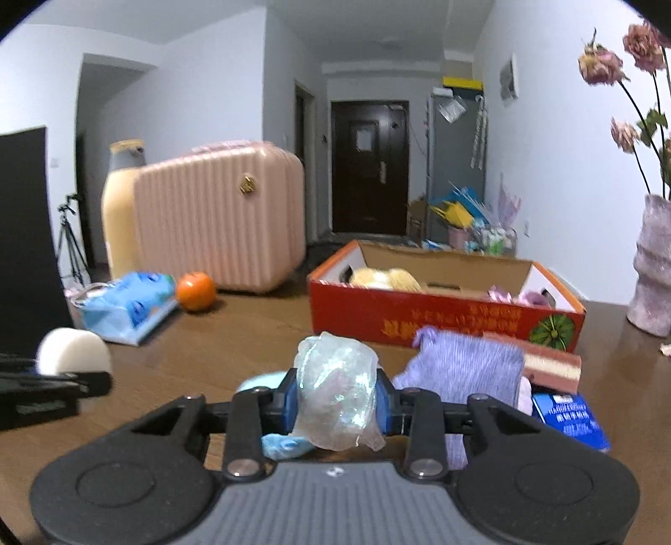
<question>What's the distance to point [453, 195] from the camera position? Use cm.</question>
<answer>241.2cm</answer>
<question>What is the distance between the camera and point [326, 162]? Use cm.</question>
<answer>424.1cm</answer>
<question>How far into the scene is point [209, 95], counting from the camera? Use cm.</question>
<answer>227.1cm</answer>
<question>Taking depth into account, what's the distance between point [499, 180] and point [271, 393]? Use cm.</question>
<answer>254.9cm</answer>
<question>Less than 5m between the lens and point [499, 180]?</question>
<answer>Yes</answer>
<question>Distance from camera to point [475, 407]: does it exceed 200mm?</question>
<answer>No</answer>
